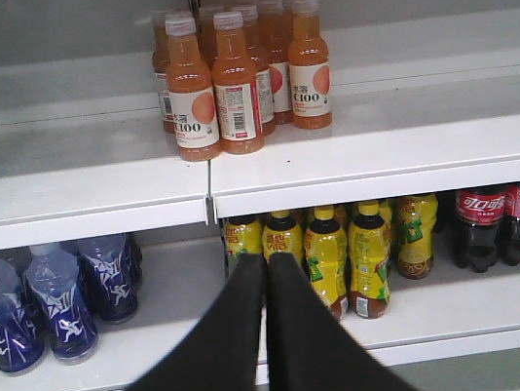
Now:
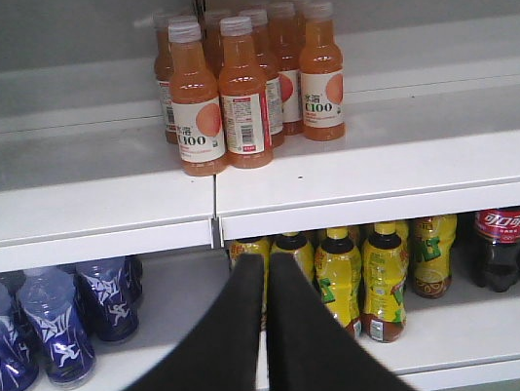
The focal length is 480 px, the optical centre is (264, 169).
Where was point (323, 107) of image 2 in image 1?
[311, 97]
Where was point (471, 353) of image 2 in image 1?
[451, 327]
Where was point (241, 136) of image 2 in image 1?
[233, 124]
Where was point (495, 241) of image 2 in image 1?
[474, 223]
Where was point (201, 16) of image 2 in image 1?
[196, 11]
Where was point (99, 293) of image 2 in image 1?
[101, 273]
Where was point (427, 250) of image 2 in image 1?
[409, 232]
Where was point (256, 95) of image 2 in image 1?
[247, 84]
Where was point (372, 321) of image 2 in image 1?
[358, 298]
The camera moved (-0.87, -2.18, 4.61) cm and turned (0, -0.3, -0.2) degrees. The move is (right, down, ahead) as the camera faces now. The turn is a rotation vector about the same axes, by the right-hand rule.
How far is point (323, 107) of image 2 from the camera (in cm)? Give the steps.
Match in image 1: (311, 97)
Lens distortion: small
Without the rotation = (311, 97) rotated by (0, 0.3, 0.2) degrees = (314, 97)
Parallax in y = 97 - 107 = -10 px
Pixels from centre = 97 - 169 = -72 px
Depth = (focal length * move down - pixels from centre * move ahead) / parallax = (480 * (-2.18) - (-72) * 4.61) / (-10) = (-1046.4 - (-331.92)) / (-10) = -714.48 / (-10) = 71.4 cm
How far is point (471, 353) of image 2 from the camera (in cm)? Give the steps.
Match in image 1: (451, 327)
Lens distortion: small
Without the rotation = (451, 327) rotated by (0, 0.3, 0.2) degrees = (453, 328)
Parallax in y = 328 - 353 = -25 px
Pixels from centre = 328 - 169 = 159 px
Depth = (focal length * move down - pixels from centre * move ahead) / parallax = (480 * (-2.18) - 159 * 4.61) / (-25) = (-1046.4 - 732.99) / (-25) = -1779.39 / (-25) = 71.2 cm
